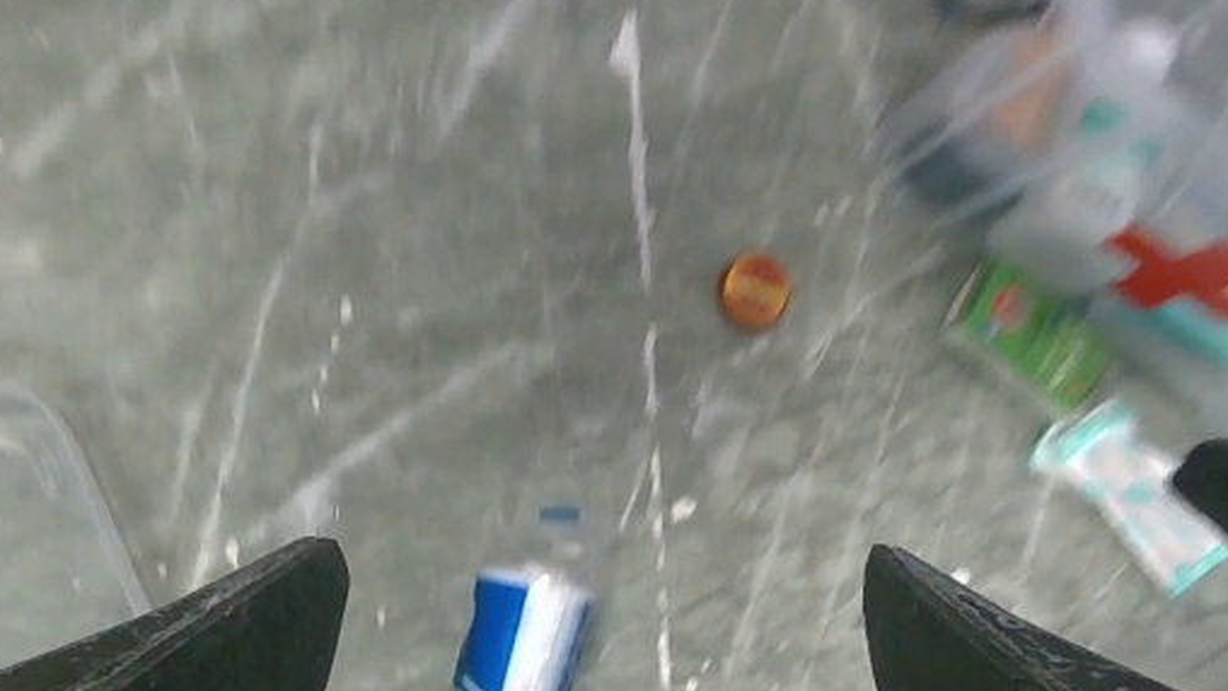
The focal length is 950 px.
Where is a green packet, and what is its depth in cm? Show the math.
Location: (1030, 337)
Endpoints: (962, 292), (1096, 383)
Size in pixels = √((1096 - 962)² + (383 - 292)²) = 162 px
True size ≈ 6.1 cm
Depth = focal length × true size / size in pixels = 950 × 6.1 / 162 = 35.8 cm
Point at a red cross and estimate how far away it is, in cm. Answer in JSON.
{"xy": [1212, 276], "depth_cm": 31.0}
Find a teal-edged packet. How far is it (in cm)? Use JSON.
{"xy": [1093, 453], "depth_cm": 36.0}
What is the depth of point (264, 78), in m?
0.300
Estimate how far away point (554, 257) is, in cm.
32.2
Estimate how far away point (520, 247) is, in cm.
31.9
